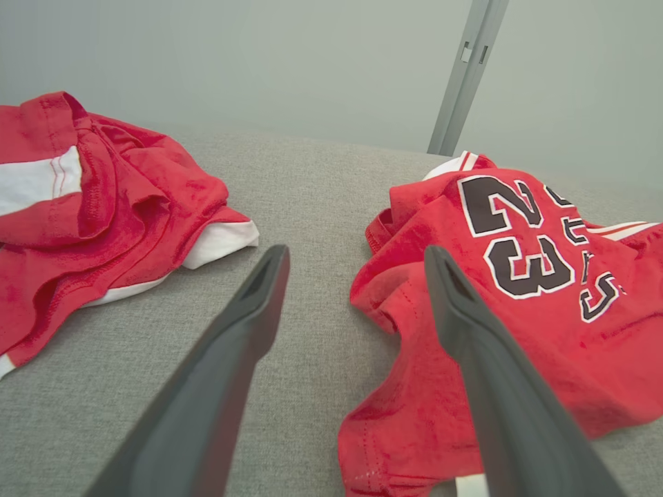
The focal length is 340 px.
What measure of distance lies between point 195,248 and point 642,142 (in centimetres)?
104.1

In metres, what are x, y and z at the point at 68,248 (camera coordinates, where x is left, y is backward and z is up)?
(0.165, -0.214, 0.000)

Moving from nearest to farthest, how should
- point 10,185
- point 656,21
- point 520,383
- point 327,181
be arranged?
point 520,383, point 10,185, point 327,181, point 656,21

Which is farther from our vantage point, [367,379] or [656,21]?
[656,21]

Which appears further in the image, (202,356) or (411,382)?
(411,382)

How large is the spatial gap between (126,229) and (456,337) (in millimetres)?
220

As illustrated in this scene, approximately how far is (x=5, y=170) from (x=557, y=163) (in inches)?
38.18

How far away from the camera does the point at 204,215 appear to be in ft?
0.71

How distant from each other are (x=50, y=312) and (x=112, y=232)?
6.0cm

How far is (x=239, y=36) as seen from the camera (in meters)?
0.58

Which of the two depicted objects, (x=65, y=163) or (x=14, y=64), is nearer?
(x=65, y=163)

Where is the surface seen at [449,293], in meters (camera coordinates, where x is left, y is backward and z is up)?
(-0.031, -0.087, -0.012)

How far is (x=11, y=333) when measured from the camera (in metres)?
0.18

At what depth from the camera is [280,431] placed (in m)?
0.17

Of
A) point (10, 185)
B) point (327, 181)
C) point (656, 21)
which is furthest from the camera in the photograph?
point (656, 21)

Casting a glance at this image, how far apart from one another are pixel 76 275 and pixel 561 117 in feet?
2.92

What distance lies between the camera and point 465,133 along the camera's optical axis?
0.73 meters

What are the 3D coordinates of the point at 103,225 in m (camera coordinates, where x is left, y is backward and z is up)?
(0.146, -0.219, 0.015)

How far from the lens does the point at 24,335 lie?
178 mm

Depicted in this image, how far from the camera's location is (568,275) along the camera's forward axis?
224mm

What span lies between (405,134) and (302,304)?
608mm

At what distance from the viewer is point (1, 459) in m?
0.14

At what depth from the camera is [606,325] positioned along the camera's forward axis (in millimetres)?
213
